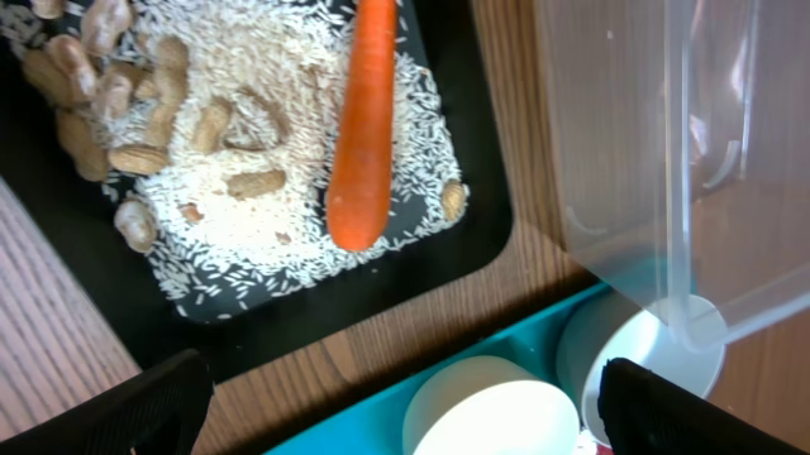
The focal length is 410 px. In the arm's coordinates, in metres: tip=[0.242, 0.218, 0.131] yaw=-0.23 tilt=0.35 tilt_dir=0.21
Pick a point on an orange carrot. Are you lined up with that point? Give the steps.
Orange carrot: pixel (361, 127)
Going straight down, the gripper lands at: (330, 229)
Offset right in the image: about 0.016 m
Offset up in the image: about 0.048 m
Image right, in the arm's axes = (cos(yaw), sin(yaw)) = (cos(-0.23), sin(-0.23)) = (0.974, -0.228)
Image up, in the arm's axes = (-sin(yaw), cos(yaw)) = (0.228, 0.974)
Move = offset right * image right + offset up * image up = 0.016 * (0.974, -0.228) + 0.048 * (0.228, 0.974) = (0.027, 0.043) m
New position = tip + move = (0.242, 0.218) + (0.027, 0.043) = (0.269, 0.261) m
Distance to move = sqrt(0.027^2 + 0.043^2) = 0.051 m
Lined up (within 0.02 m)? 0.051 >= 0.02, so no
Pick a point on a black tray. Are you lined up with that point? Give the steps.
Black tray: pixel (487, 228)
Going straight down, the gripper lands at: (330, 229)
Offset right in the image: about 0.085 m
Offset up in the image: about -0.006 m
Image right, in the arm's axes = (cos(yaw), sin(yaw)) = (cos(-0.23), sin(-0.23)) = (0.974, -0.228)
Image up, in the arm's axes = (-sin(yaw), cos(yaw)) = (0.228, 0.974)
Move = offset right * image right + offset up * image up = 0.085 * (0.974, -0.228) + (-0.006) * (0.228, 0.974) = (0.081, -0.025) m
New position = tip + move = (0.242, 0.218) + (0.081, -0.025) = (0.323, 0.193) m
Distance to move = sqrt(0.081^2 + (-0.025)^2) = 0.085 m
Lined up (within 0.02 m)? 0.085 >= 0.02, so no
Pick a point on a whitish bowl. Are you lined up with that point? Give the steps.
Whitish bowl: pixel (492, 411)
Going straight down, the gripper lands at: (330, 229)
Offset right in the image: about 0.086 m
Offset up in the image: about -0.112 m
Image right, in the arm's axes = (cos(yaw), sin(yaw)) = (cos(-0.23), sin(-0.23)) = (0.974, -0.228)
Image up, in the arm's axes = (-sin(yaw), cos(yaw)) = (0.228, 0.974)
Move = offset right * image right + offset up * image up = 0.086 * (0.974, -0.228) + (-0.112) * (0.228, 0.974) = (0.058, -0.129) m
New position = tip + move = (0.242, 0.218) + (0.058, -0.129) = (0.300, 0.089) m
Distance to move = sqrt(0.058^2 + (-0.129)^2) = 0.141 m
Lined up (within 0.02 m)? 0.141 >= 0.02, so no
